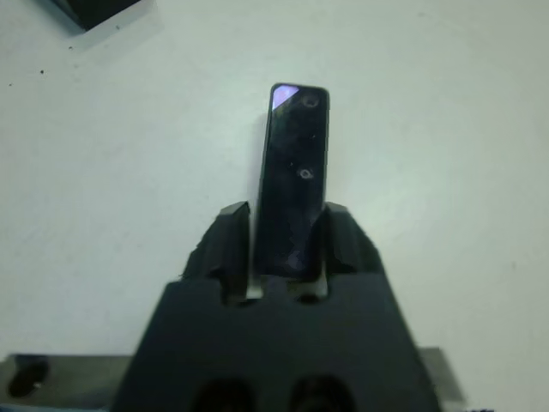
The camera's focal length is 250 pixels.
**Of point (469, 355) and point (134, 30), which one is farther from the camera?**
Point (134, 30)

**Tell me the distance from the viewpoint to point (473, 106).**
0.142 metres

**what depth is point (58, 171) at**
0.117 metres

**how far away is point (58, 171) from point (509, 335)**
0.217 metres

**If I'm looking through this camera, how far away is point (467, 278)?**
0.115 metres

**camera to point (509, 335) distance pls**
0.109 metres

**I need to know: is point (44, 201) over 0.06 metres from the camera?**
Yes

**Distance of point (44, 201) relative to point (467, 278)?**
0.194 metres

